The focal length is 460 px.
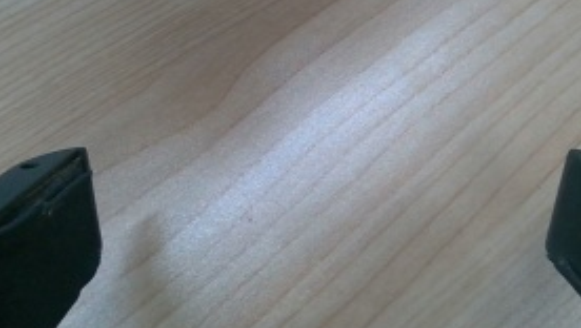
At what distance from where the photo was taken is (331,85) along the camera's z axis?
127mm

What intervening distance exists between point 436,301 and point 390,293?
0.44 inches

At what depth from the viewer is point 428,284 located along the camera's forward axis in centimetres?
10.9

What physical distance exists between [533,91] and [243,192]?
0.281 feet

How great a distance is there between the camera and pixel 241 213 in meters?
0.11

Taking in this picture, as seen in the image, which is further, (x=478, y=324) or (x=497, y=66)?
(x=497, y=66)

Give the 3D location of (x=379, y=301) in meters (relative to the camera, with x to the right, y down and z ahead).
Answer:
(0.021, 0.033, 0.108)

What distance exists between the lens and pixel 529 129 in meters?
0.12

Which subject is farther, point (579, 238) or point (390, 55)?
point (390, 55)

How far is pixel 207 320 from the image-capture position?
10.6 cm

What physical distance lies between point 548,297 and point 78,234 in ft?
0.35

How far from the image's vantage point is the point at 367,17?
0.14 meters

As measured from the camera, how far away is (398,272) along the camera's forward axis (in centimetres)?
11.0

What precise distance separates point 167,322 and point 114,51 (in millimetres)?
75

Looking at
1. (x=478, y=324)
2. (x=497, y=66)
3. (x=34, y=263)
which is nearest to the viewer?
(x=34, y=263)

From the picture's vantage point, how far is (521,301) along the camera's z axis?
4.25 inches

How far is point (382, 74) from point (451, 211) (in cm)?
4.2

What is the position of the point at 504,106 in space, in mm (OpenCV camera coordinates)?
(59, -16, 126)

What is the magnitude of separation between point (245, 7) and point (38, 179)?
0.08 metres

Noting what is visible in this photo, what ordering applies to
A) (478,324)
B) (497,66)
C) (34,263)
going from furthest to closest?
1. (497,66)
2. (478,324)
3. (34,263)

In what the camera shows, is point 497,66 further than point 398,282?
Yes

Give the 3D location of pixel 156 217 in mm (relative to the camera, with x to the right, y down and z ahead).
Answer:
(-33, 13, 113)

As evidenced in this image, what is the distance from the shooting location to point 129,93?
0.12 metres
